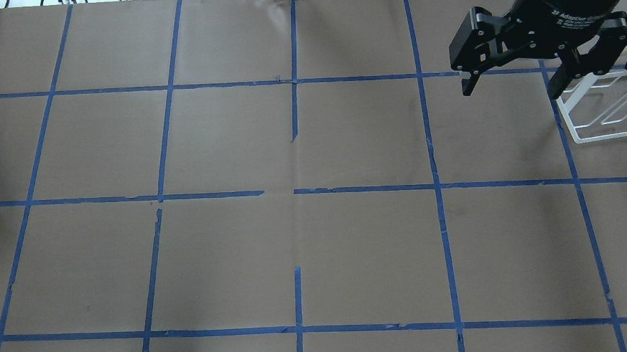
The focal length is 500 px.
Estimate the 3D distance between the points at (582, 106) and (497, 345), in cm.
47.4
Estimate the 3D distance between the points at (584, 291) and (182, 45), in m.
0.862
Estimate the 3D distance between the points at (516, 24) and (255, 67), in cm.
62.3
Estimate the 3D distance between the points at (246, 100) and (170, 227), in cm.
28.7
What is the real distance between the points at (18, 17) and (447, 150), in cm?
95.2
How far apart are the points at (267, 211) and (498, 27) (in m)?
0.502
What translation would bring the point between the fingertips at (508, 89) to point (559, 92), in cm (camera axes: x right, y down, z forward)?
4.3, 0.8, -2.0
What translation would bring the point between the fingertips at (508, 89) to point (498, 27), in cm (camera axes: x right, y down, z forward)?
-4.8, -3.7, -8.5
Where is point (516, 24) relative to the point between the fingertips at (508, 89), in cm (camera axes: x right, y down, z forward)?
-3.7, -3.7, -9.7
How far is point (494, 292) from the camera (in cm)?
79.5
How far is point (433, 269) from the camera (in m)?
0.814
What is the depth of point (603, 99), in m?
0.925
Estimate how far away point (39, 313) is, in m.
0.818
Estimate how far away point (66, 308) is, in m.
0.820
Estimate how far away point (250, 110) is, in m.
0.955
